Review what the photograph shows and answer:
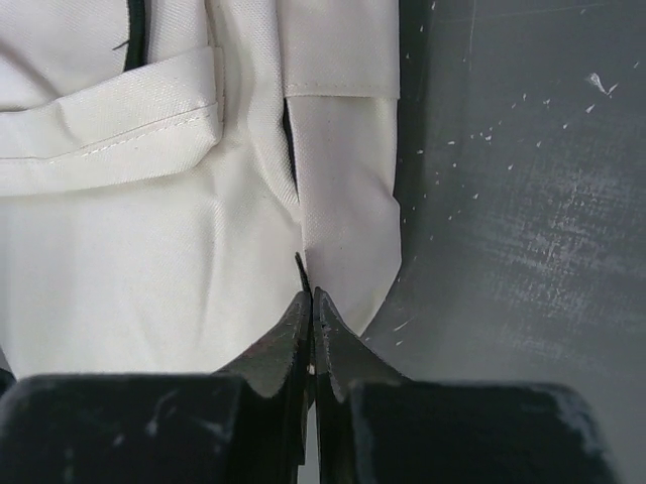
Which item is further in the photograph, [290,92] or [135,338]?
[135,338]

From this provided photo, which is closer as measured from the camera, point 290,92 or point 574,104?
point 290,92

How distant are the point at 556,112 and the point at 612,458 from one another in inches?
7.33

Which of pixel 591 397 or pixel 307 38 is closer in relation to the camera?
pixel 307 38

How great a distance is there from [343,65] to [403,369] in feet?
0.58

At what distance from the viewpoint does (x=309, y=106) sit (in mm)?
147

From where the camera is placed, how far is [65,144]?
0.520 feet

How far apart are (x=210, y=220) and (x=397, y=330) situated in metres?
0.13

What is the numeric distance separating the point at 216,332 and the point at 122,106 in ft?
0.34

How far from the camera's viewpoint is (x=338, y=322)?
111mm

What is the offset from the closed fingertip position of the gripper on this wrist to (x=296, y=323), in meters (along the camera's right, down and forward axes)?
(-0.004, 0.001, -0.040)

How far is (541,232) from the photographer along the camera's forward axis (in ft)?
0.64

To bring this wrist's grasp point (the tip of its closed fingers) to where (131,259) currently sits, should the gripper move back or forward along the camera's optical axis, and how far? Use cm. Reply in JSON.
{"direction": "forward", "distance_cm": 3.9}

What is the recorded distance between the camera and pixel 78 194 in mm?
186

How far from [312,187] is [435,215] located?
89 millimetres

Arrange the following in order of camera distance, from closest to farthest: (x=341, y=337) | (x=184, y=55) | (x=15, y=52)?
(x=341, y=337) → (x=184, y=55) → (x=15, y=52)

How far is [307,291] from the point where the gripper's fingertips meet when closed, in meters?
0.003

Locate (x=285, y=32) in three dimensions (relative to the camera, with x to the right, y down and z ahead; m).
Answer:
(-0.014, -0.077, 0.142)

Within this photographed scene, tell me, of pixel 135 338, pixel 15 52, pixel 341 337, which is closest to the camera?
pixel 341 337

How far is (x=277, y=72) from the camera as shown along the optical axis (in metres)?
0.14

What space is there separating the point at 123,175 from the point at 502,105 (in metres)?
0.17

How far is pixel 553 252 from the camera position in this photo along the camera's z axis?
197mm

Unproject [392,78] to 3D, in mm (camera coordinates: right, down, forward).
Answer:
(28, -68, 160)

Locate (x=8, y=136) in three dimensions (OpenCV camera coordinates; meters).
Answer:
(-0.131, -0.045, 0.163)

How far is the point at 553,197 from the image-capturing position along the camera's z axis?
0.19m

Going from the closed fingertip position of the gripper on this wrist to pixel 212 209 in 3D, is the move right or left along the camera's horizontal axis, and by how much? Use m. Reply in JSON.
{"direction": "left", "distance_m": 0.043}

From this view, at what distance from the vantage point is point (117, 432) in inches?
1.22
